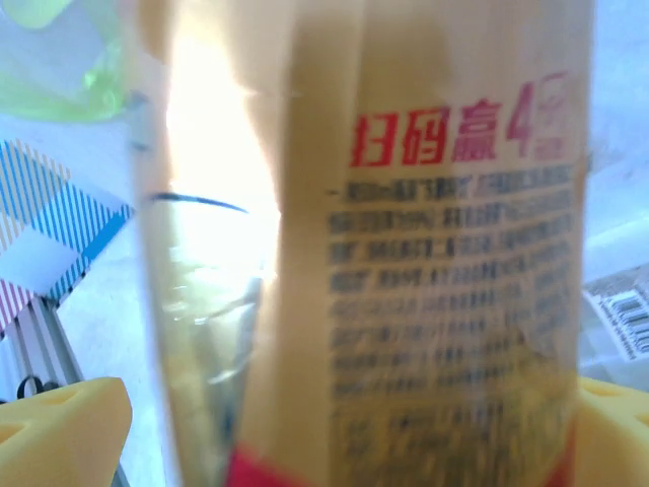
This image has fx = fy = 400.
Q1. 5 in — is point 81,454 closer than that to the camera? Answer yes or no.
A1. yes

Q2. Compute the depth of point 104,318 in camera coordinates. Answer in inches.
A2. 19.7 in

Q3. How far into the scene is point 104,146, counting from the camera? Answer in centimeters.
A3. 37.6 cm

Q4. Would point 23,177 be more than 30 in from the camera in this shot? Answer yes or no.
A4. no

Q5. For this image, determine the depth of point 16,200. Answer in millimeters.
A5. 570 mm

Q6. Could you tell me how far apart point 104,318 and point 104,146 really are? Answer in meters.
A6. 0.233 m

